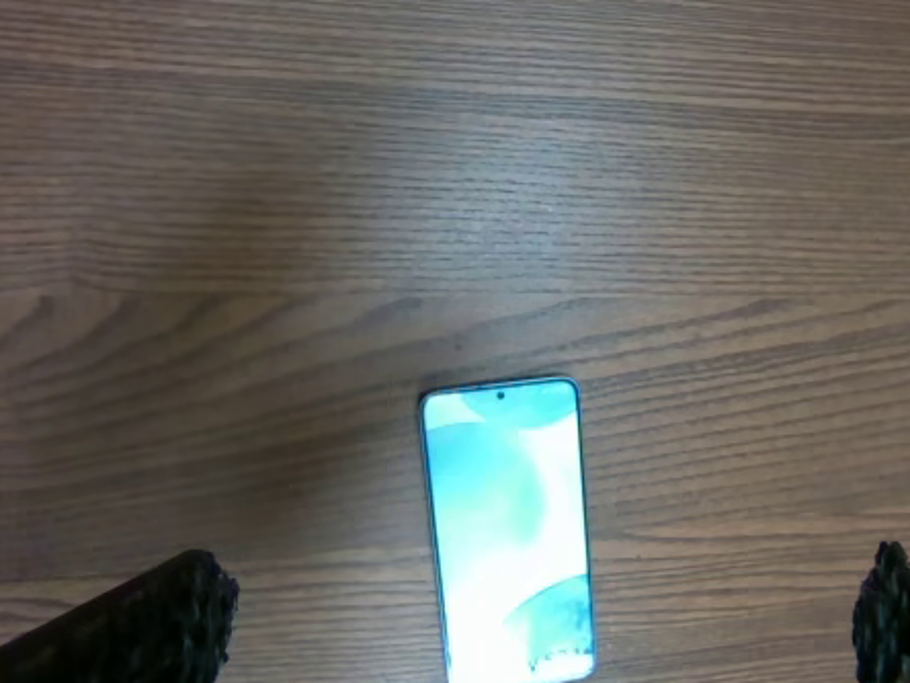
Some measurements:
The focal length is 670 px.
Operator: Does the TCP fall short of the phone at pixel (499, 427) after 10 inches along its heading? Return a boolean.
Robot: False
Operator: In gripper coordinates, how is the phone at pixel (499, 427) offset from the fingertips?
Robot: Left 1.0 inches; down 3.7 inches; forward 7.5 inches
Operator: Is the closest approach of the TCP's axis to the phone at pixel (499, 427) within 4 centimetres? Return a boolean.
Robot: False
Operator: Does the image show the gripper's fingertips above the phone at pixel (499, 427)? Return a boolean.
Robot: False
